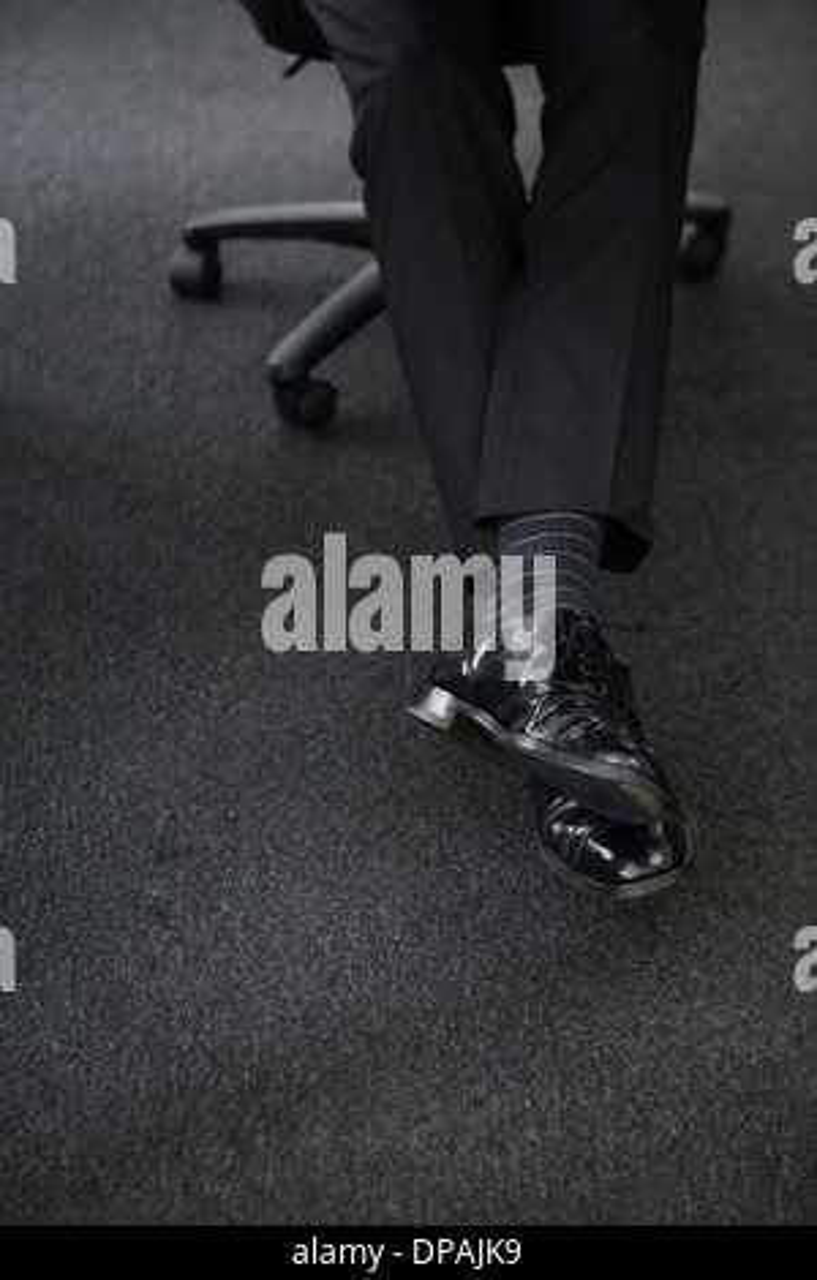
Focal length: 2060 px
Query: What distance is the ribbed sock near (x=565, y=551) from the camera at?
Result: roughly 6.7 feet
Query: What's the distance from my viewpoint to the shoe sole near (x=540, y=758)?
Result: roughly 6.3 feet
